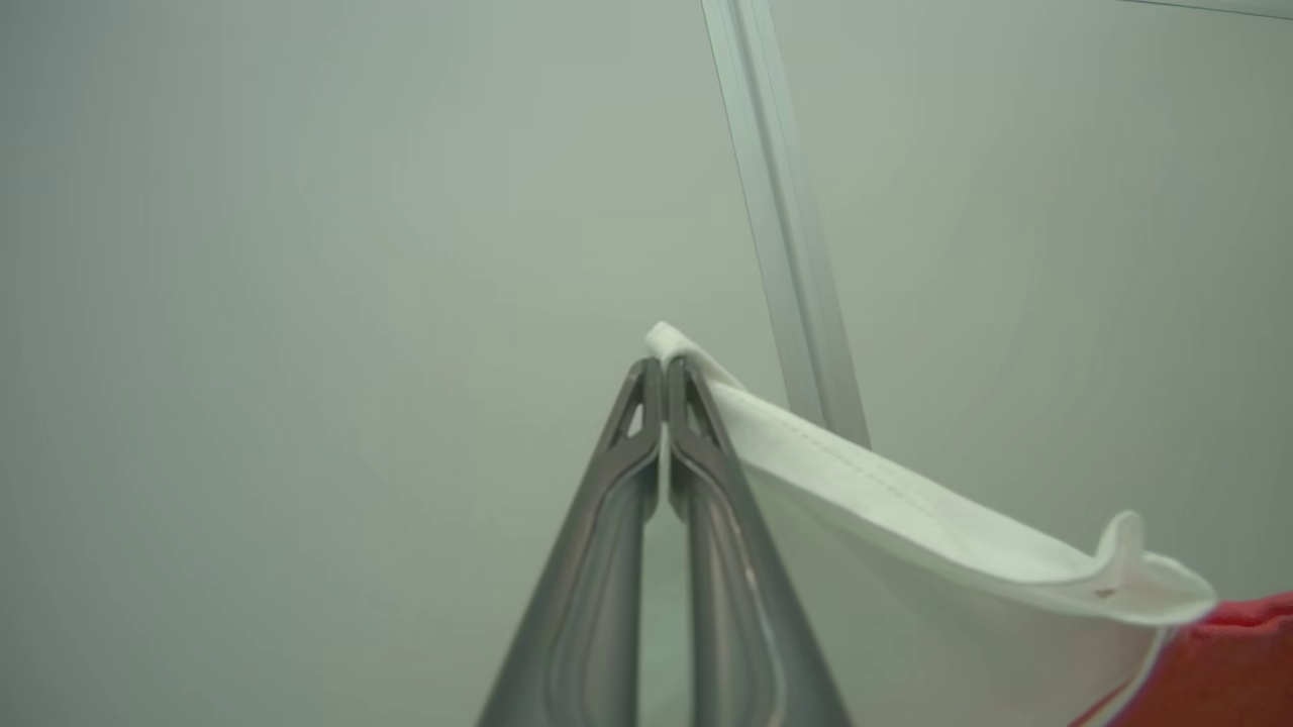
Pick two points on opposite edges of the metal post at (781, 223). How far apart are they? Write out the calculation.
Physical size: about 6.5 cm
Endpoints: (752, 230), (819, 215)
Size in pixels = sqrt((819 - 752)^2 + (230 - 215)^2) = 69 px
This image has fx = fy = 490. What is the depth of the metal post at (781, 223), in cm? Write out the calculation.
Depth = focal length * physical size / size in pixels = 490 * 6.5 / 69 = 46.2 cm
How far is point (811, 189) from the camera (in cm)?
45.4
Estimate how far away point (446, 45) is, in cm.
38.3
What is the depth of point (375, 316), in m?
0.364
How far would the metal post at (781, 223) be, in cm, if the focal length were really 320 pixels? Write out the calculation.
Depth = focal length * physical size / size in pixels = 320 * 6.5 / 69 = 30.1 cm
